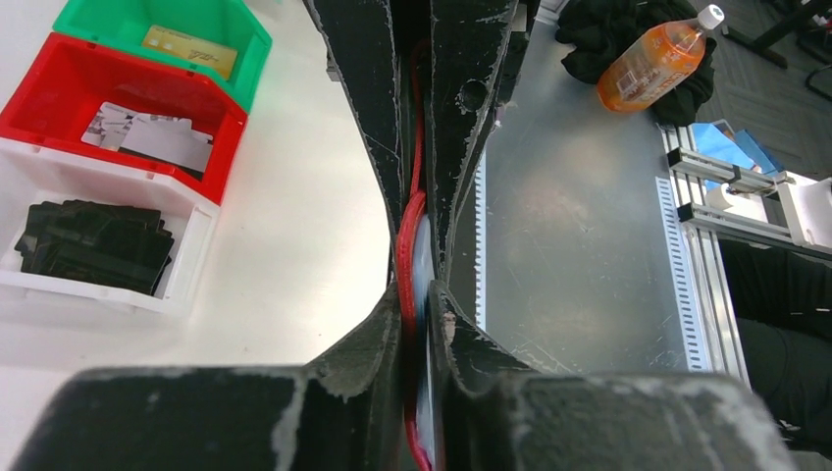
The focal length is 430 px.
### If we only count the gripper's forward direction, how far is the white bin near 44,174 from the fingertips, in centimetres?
around 21.3 centimetres

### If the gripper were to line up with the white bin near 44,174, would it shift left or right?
left

